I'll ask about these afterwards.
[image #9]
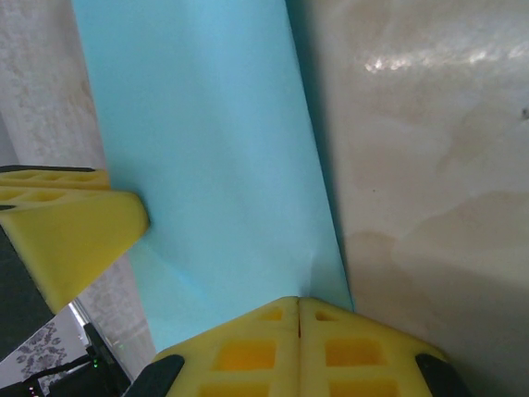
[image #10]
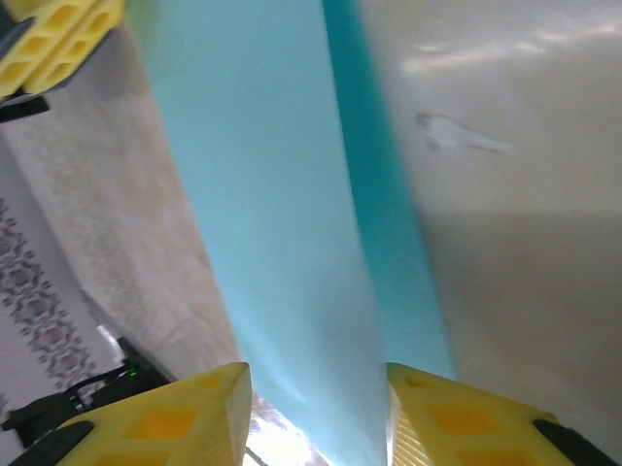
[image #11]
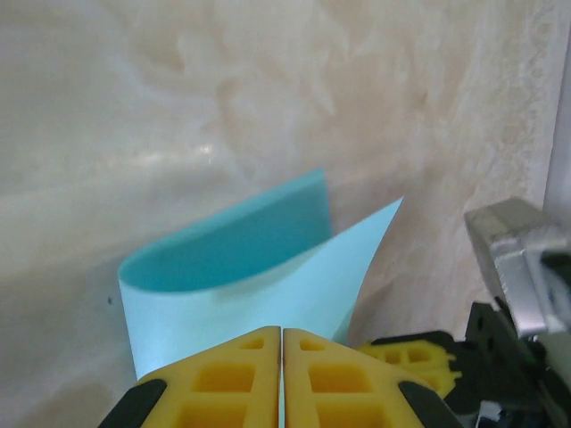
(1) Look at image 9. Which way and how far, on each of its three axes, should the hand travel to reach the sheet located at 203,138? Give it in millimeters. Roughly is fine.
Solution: Left: 25 mm, up: 40 mm, forward: 23 mm
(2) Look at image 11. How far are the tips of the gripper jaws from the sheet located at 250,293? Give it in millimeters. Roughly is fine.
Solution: 37 mm
